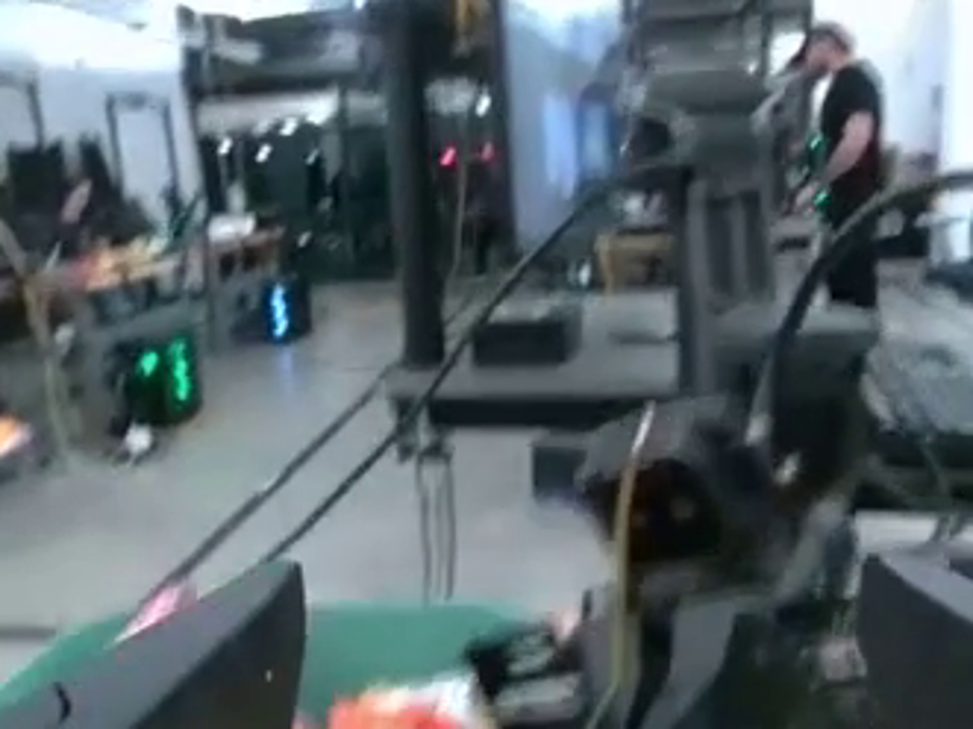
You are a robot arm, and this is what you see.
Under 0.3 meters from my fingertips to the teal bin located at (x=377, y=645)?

No

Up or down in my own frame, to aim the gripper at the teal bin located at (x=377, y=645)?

Down

